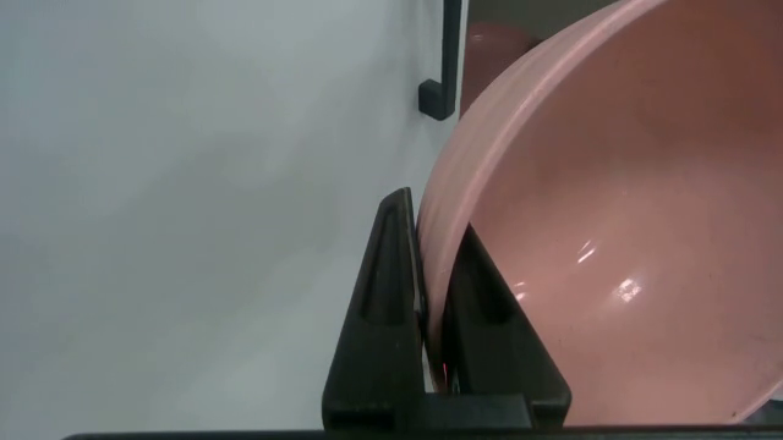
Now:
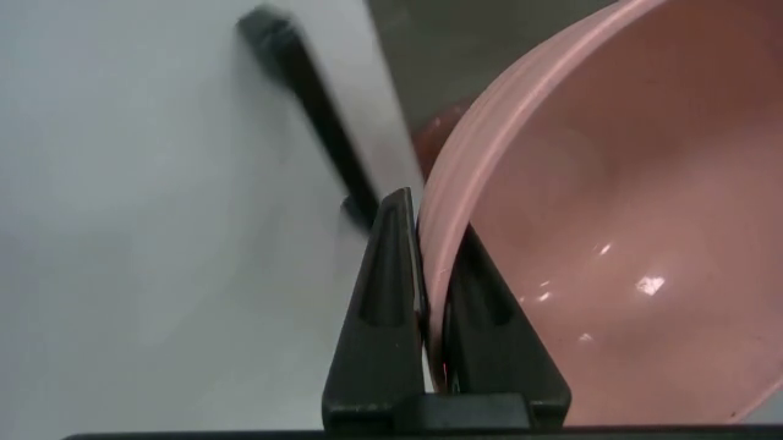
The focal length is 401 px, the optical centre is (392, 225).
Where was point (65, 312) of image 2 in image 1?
[272, 121]
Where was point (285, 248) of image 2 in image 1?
[387, 119]
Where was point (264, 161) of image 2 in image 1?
[402, 45]
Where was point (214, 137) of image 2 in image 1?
[387, 17]
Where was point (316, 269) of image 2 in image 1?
[395, 145]
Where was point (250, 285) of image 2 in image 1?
[361, 142]
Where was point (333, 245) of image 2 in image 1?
[410, 128]
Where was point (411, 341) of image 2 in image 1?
on the gripper
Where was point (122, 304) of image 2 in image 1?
[299, 128]
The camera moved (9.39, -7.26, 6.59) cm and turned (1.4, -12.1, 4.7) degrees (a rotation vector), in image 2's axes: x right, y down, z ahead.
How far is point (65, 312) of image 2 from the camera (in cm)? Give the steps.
In image 1: (272, 121)
Lens distortion: small
Corrected for the turn = (272, 121) rotated by (-1.4, 12.1, -4.7) degrees = (353, 142)
Disparity in x = 353 − 65 = 288 px
Pixels from centre = 353 − 392 = -39 px
Depth = (focal length × move right − pixels from centre × move ahead) ÷ disparity = (401 × 9.39 − (-39) × 6.59) ÷ 288 = (3765.39 − (-257.01)) ÷ 288 = 4022.4 ÷ 288 = 14.0 cm
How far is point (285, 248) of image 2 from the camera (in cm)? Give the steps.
In image 1: (387, 119)
Lens distortion: small
Corrected for the turn = (387, 119) rotated by (-1.4, 12.1, -4.7) degrees = (464, 125)
Disparity in x = 464 − 285 = 179 px
Pixels from centre = 464 − 392 = 72 px
Depth = (focal length × move right − pixels from centre × move ahead) ÷ disparity = (401 × 9.39 − 72 × 6.59) ÷ 179 = (3765.39 − 474.48) ÷ 179 = 3290.91 ÷ 179 = 18.4 cm
